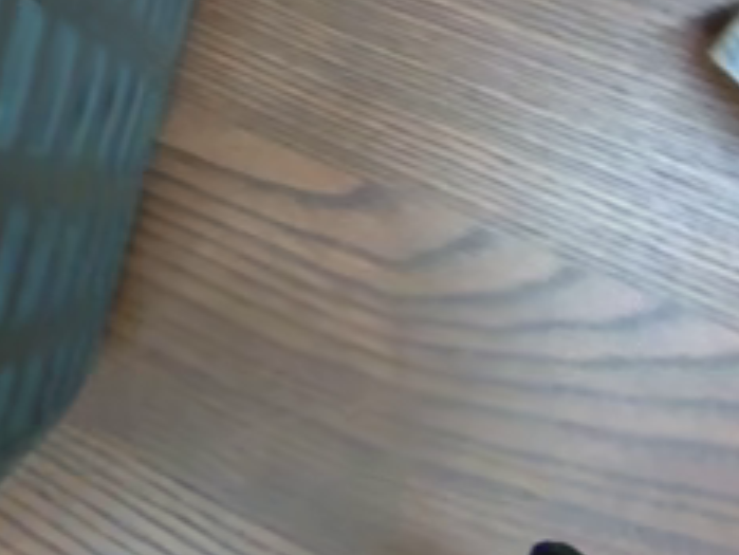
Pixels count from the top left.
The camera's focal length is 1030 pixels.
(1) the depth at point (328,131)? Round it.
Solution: Depth: 34 cm.
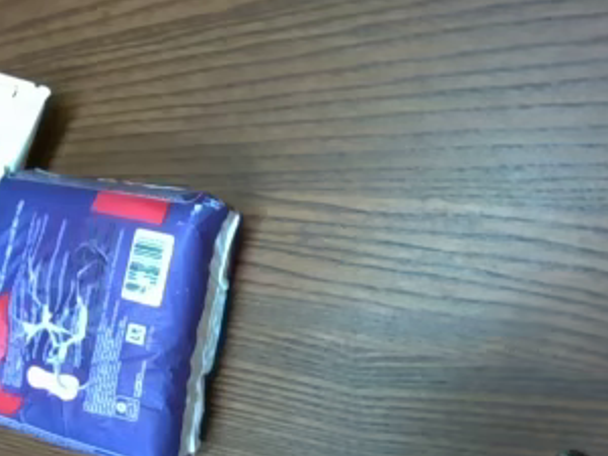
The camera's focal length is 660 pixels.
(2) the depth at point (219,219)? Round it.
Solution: Depth: 31 cm.
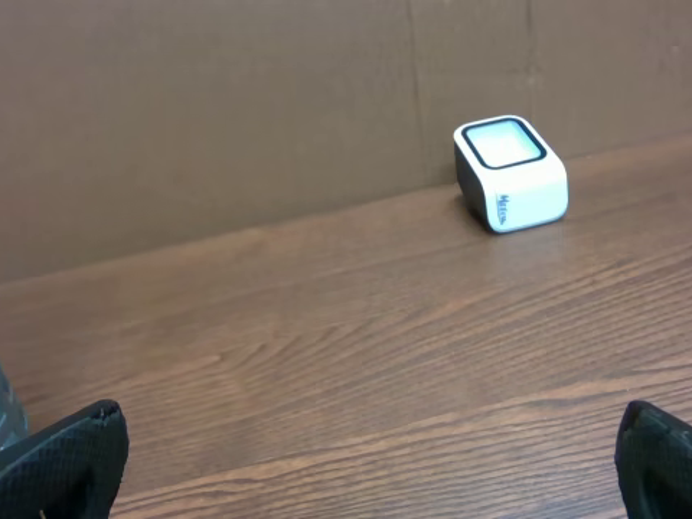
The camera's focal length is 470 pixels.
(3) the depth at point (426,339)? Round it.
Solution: Depth: 37 cm.
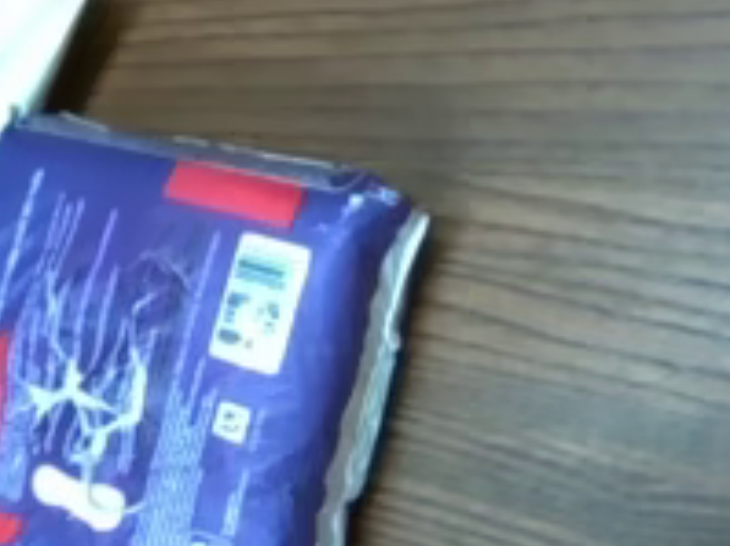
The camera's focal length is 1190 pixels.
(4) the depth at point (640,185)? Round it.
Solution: Depth: 33 cm.
